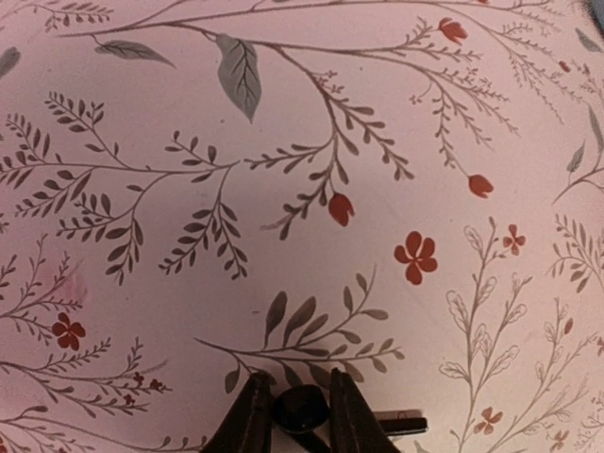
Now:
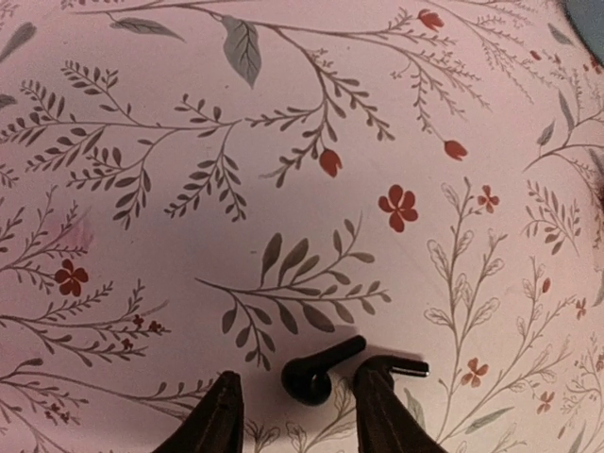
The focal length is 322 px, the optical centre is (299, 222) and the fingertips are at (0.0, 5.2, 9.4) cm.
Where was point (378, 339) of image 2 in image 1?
[389, 396]
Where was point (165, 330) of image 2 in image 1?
[166, 389]
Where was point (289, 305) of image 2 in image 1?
[295, 366]
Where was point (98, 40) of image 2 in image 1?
[83, 67]
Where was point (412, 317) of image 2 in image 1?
[427, 373]
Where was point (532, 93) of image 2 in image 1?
[562, 112]
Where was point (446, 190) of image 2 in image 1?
[469, 233]
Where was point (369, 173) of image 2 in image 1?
[384, 219]
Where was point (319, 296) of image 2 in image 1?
[327, 357]
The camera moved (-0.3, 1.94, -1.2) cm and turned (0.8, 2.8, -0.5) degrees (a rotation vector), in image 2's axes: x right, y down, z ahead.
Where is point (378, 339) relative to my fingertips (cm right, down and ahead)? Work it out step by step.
In image 1: (389, 396)
Lens distortion: too large to triangulate
Estimated depth ~ 11.1 cm
Right of the camera ~ 2.9 cm
Down from the camera ~ 4.3 cm
Offset = (right, down, depth) - fingertips = (2.9, 4.3, 11.1) - (0.0, 5.2, 9.4) = (2.9, -0.9, 1.7) cm
Between the fingers? no
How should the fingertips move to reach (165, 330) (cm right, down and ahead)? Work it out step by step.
In image 1: (166, 389)
Lens distortion: too large to triangulate
Estimated depth ~ 10.2 cm
Right of the camera ~ -4.7 cm
Down from the camera ~ 3.8 cm
Offset = (right, down, depth) - fingertips = (-4.7, 3.8, 10.2) - (0.0, 5.2, 9.4) = (-4.7, -1.4, 0.8) cm
Between the fingers? maybe
